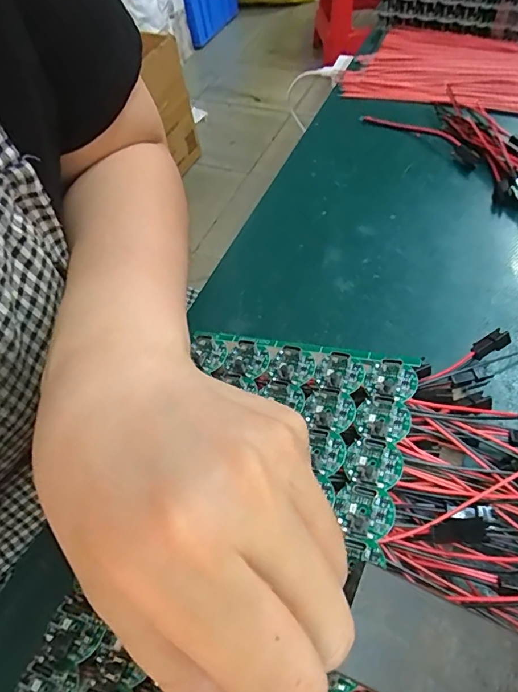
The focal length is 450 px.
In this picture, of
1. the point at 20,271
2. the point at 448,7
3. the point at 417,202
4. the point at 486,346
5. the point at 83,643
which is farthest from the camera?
the point at 448,7

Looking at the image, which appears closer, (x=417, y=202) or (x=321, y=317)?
(x=321, y=317)

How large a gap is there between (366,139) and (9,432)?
1.019ft

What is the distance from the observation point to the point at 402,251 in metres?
0.278

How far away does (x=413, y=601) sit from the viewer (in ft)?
0.402

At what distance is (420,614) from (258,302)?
0.177m

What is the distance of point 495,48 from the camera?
0.406 meters

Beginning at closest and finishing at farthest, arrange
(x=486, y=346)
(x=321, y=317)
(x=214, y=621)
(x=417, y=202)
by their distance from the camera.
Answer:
1. (x=214, y=621)
2. (x=486, y=346)
3. (x=321, y=317)
4. (x=417, y=202)

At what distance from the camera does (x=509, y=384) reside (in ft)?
0.710

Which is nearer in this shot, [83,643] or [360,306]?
[83,643]

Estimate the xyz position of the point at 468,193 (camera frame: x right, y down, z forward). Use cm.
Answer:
(14.6, -10.5, 30.9)

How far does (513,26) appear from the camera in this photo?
1.312ft

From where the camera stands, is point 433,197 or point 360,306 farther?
point 433,197

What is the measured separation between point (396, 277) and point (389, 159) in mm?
114

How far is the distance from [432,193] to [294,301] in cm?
13.6

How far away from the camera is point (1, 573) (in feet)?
0.930

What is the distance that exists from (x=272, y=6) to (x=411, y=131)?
7.524 feet

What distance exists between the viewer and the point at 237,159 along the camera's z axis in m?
1.690

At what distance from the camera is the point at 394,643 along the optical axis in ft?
0.383

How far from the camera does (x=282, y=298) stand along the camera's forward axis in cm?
26.1

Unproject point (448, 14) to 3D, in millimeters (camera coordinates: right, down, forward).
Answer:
(171, -296, 412)

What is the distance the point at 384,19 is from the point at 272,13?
204.0 cm

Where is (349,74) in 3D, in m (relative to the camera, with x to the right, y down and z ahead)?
(0.077, -0.224, 0.384)
